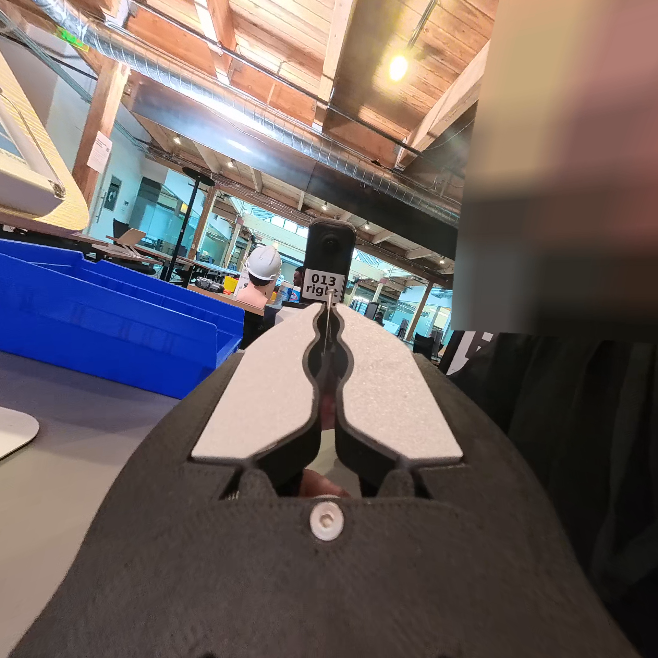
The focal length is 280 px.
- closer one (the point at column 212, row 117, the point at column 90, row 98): The point at column 212, row 117.
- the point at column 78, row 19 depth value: 2.82 metres.
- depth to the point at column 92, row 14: 3.19 metres.
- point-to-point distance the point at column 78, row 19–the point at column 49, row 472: 4.81 metres.
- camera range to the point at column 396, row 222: 4.42 metres.
